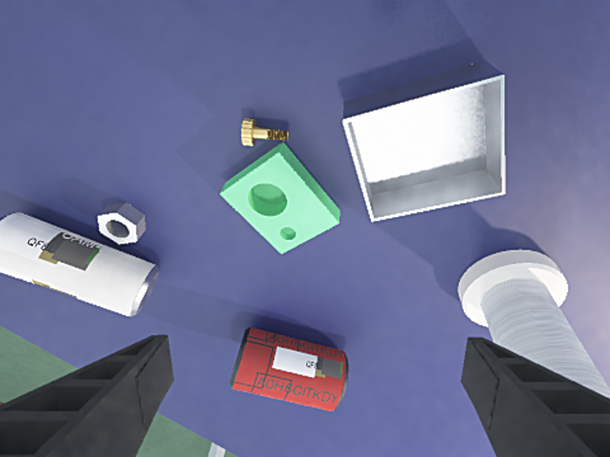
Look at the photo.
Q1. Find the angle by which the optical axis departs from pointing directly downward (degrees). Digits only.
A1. 38

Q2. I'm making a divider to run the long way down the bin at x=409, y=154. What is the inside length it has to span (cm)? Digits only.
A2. 8.8

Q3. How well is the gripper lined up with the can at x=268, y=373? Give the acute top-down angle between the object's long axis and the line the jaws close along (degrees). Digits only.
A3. 17

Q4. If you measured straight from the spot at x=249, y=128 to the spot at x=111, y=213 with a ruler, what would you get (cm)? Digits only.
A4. 15.2

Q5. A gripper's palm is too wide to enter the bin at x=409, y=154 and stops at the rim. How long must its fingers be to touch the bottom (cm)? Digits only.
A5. 3.3

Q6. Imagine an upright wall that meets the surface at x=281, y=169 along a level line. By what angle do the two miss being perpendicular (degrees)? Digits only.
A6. 1

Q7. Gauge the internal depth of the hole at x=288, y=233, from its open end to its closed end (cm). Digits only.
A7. 0.6

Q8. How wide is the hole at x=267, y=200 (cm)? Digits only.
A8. 3.1

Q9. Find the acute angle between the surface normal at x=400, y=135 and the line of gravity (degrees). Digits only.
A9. 0

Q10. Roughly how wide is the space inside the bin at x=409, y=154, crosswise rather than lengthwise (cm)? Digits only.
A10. 7.6

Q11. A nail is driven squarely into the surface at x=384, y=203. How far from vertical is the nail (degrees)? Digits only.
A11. 90

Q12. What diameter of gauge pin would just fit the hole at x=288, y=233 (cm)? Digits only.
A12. 1.4

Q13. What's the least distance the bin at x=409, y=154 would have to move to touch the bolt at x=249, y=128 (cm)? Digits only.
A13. 4.2

